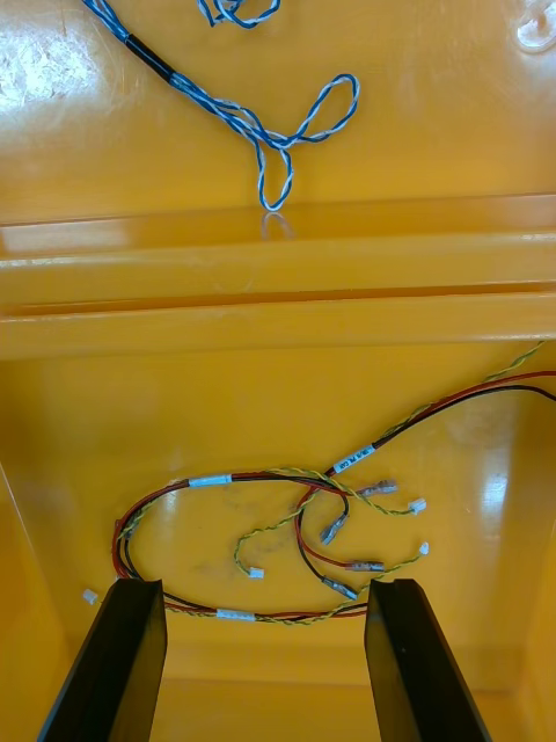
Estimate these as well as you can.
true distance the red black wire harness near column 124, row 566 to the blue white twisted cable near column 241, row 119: 0.250 m
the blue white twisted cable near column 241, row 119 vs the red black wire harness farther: The red black wire harness
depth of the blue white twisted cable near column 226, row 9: 0.157 m
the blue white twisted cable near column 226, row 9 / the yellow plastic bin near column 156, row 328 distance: 0.114 m
